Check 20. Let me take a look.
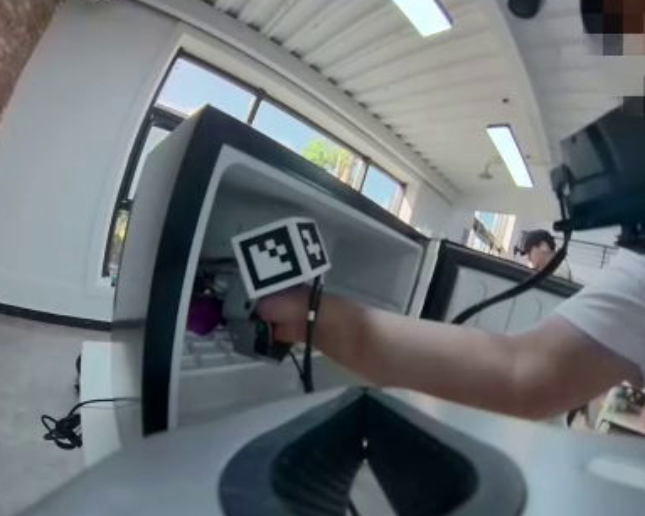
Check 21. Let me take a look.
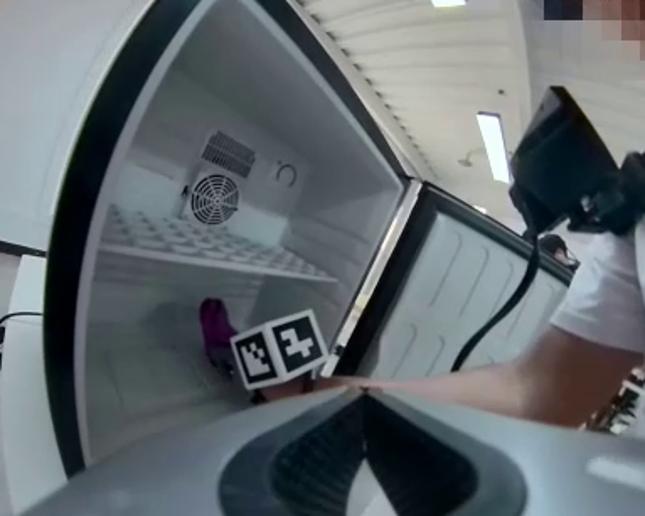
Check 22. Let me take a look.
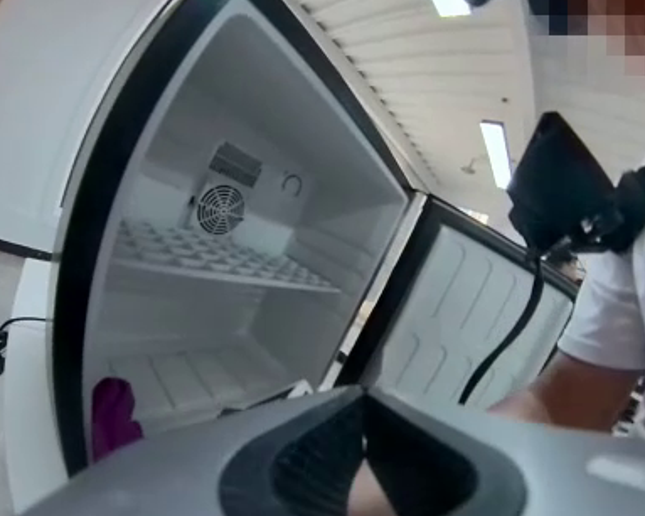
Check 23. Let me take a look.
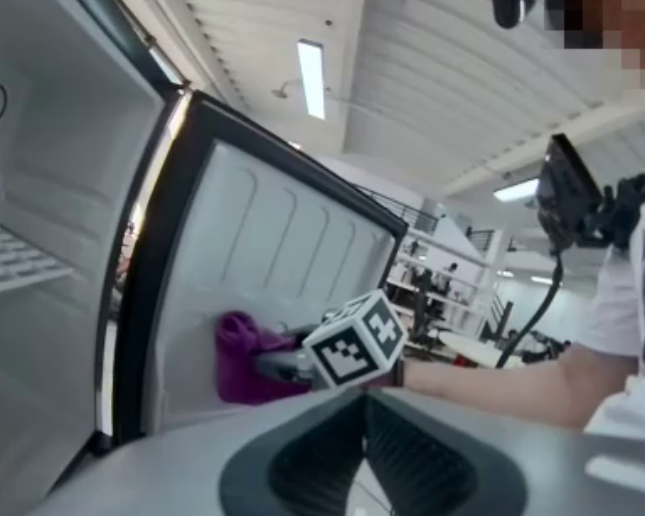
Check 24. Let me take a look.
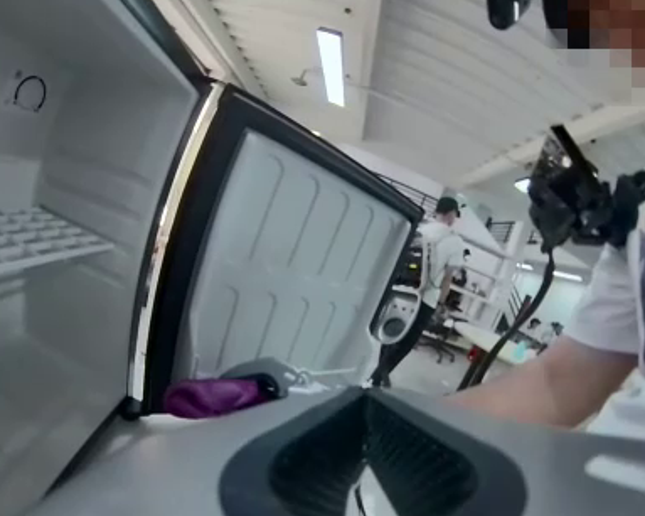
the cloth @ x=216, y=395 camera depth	241 mm.
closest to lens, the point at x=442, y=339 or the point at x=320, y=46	The point at x=320, y=46.
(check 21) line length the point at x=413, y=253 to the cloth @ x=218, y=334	313 mm.
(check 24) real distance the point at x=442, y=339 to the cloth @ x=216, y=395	3892 mm.
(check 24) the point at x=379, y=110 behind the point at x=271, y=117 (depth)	2627 mm.
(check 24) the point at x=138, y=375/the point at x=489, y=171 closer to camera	The point at x=138, y=375.
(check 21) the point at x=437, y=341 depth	377 mm.
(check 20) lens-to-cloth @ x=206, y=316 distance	291 mm.
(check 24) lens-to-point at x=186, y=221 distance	256 mm.
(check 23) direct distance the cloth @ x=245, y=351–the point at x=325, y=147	3970 mm.
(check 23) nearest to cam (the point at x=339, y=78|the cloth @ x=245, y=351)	The cloth @ x=245, y=351.
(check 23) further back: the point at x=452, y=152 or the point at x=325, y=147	The point at x=325, y=147.
